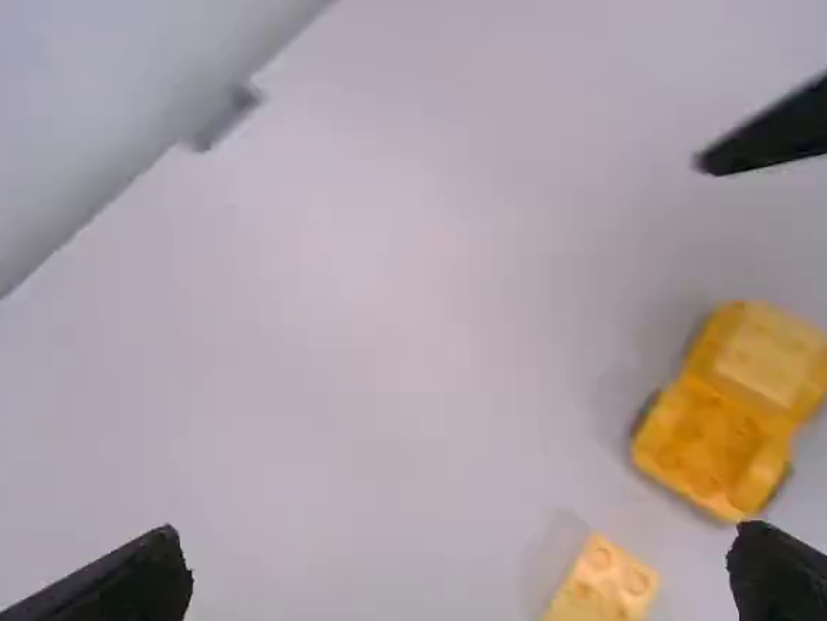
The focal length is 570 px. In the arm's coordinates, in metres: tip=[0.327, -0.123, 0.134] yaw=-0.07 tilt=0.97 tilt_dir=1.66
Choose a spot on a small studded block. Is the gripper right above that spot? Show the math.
Small studded block: at (602, 605)
Spot straight below the gripper: (544, 611)
Offset right in the picture ≈ 0.023 m
Offset up in the picture ≈ 0.002 m
Picture right, in the arm's axes = (cos(yaw), sin(yaw)) = (cos(-0.07), sin(-0.07)) = (0.998, -0.070)
Picture up, in the arm's axes = (-sin(yaw), cos(yaw)) = (0.070, 0.998)
Move = offset right × picture right + offset up × picture up = 0.023 × (0.998, -0.070) + 0.002 × (0.070, 0.998) = (0.023, 0.000) m
New position = tip + move = (0.327, -0.123) + (0.023, 0.000) = (0.350, -0.123) m
Distance to move = √(0.023² + 0.000²) = 0.023 m
Lined up (within 0.02 m)? 0.023 ≥ 0.02, so no
